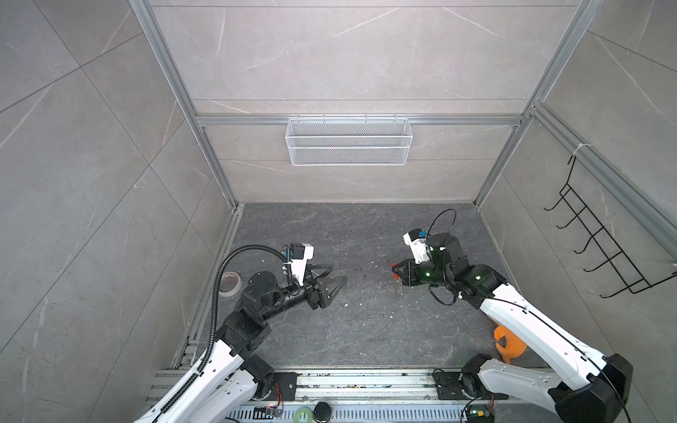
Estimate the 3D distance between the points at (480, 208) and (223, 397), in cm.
126.1
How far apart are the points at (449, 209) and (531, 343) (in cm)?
81.9
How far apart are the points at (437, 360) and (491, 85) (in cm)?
90.9
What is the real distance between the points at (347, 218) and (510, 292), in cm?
75.9
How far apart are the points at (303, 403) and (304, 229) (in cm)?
63.4
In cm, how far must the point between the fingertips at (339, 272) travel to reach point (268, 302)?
19.2
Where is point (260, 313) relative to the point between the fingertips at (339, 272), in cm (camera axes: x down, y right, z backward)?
5.8, -15.4, 13.3
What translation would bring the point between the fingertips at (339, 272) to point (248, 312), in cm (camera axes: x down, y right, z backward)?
6.3, -18.7, 10.6
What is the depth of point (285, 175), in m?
1.131
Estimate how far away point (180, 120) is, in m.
0.878
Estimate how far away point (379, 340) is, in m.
0.837
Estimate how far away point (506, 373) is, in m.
0.578
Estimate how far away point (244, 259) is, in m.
1.037
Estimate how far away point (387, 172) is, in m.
1.141
